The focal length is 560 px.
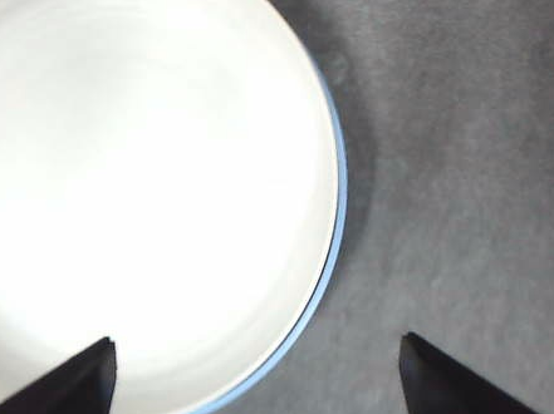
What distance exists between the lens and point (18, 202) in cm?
26.2

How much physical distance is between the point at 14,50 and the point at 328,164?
157 millimetres

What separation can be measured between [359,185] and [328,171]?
2.4 cm

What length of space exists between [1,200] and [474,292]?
0.215 metres

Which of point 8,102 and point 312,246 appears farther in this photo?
point 8,102

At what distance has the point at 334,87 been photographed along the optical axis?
0.826ft

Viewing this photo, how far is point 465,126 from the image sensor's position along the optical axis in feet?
0.791

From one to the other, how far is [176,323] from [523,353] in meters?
0.145

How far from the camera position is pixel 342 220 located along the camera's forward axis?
226 millimetres

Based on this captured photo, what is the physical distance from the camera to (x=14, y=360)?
0.255 metres

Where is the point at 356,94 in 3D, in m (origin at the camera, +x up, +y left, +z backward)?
(0.049, -0.034, -0.250)

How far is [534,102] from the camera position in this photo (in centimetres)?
23.7

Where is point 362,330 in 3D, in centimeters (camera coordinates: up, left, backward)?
(-5.3, -3.6, -24.3)

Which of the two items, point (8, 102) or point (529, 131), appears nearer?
point (529, 131)

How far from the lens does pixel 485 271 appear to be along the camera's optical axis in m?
0.236

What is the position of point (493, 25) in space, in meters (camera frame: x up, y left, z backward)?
(0.076, -0.090, -0.242)

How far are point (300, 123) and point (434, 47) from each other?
6.6cm

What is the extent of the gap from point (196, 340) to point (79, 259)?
0.068 metres

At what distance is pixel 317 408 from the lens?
24.3 cm

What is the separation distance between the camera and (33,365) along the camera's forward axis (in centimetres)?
25.6

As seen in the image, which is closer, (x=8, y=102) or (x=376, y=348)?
(x=376, y=348)
